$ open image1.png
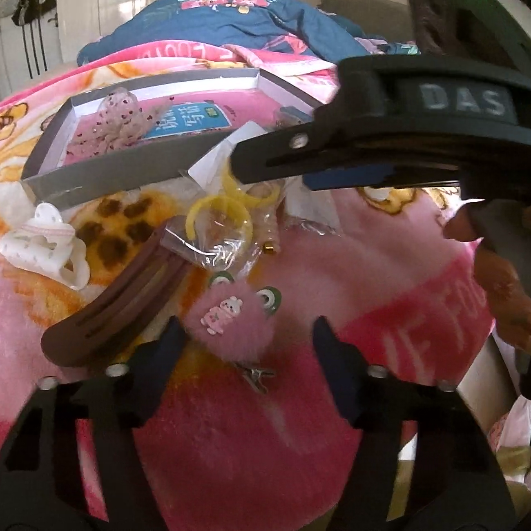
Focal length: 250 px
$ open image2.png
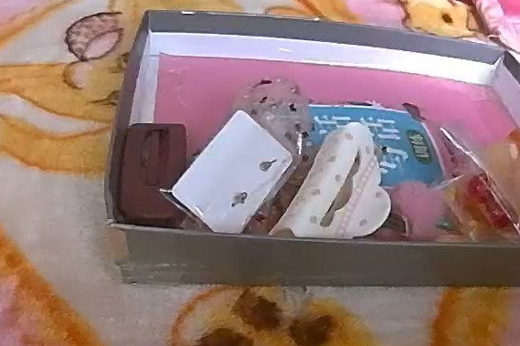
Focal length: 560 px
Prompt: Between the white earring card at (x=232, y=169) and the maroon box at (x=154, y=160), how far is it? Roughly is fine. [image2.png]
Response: 2 inches

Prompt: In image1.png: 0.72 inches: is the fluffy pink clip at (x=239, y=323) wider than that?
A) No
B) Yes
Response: B

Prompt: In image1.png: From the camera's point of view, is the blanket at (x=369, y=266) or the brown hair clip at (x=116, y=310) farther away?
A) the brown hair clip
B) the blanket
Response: B

